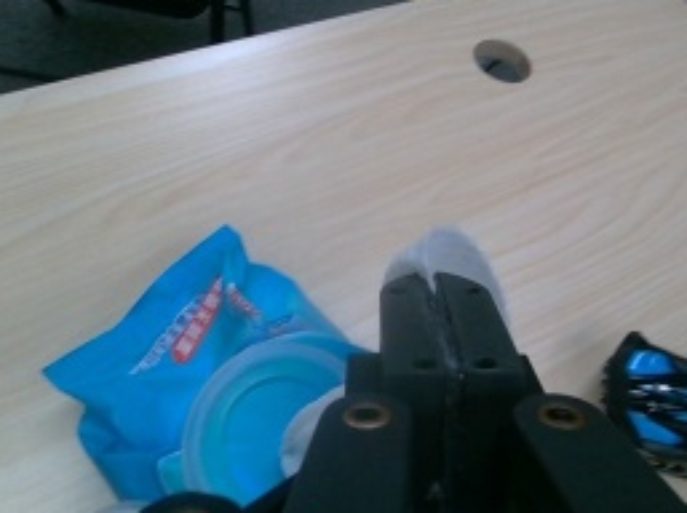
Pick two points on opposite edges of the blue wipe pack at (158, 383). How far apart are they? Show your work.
Actual size ≈ 11.3 cm
Opposite edges: (84, 447), (284, 278)
Size in the image = √((284 - 84)² + (447 - 278)²) = 262 px
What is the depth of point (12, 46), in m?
1.19
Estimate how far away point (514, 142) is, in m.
0.42
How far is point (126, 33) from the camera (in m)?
1.27
